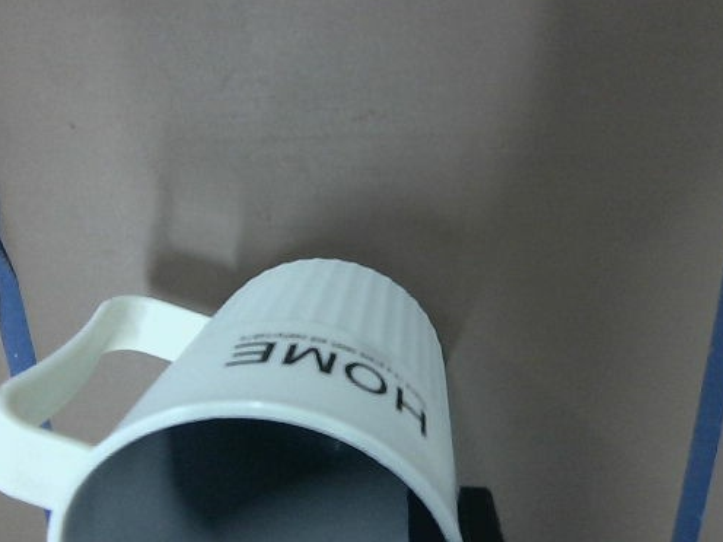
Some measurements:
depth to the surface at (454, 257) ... 22.1 cm
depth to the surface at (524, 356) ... 23.1 cm
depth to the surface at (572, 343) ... 22.8 cm
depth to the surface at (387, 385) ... 14.4 cm
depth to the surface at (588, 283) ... 22.0 cm
